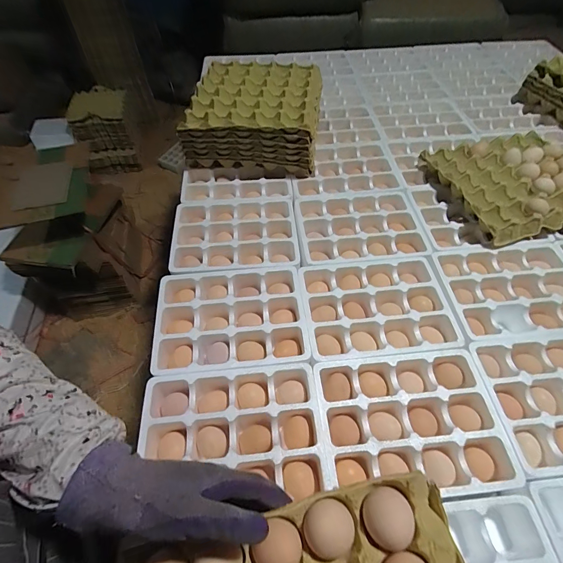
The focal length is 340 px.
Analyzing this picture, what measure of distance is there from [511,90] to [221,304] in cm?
107.7

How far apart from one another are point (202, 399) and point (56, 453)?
266 millimetres

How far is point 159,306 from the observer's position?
57.0 cm

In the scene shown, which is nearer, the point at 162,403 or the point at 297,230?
the point at 162,403

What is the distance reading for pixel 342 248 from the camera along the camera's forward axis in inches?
26.61

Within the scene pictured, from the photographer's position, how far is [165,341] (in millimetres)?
537

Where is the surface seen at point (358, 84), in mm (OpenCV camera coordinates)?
(230, -592, 1018)

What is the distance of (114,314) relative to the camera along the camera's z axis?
59.92 inches

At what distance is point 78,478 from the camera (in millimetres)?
237

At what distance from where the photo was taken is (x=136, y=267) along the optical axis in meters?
1.55

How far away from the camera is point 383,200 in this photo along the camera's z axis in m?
0.74

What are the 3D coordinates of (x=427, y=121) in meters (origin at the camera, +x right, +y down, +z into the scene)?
(0.395, -0.431, 0.916)

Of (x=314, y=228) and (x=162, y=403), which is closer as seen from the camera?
(x=162, y=403)

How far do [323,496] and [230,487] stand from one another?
8.3 centimetres

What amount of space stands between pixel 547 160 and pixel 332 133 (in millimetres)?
478

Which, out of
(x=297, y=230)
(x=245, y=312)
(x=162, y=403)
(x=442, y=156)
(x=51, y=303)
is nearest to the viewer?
(x=162, y=403)

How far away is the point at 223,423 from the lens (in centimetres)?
49.1

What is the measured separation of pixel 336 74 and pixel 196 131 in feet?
2.00

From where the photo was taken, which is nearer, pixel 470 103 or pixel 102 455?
pixel 102 455

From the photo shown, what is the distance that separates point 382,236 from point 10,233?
3.860 ft

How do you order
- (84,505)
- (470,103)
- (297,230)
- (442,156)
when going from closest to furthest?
(84,505), (297,230), (442,156), (470,103)

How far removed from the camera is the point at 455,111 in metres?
0.93

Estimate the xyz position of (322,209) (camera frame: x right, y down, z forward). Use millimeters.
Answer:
(88, -154, 727)
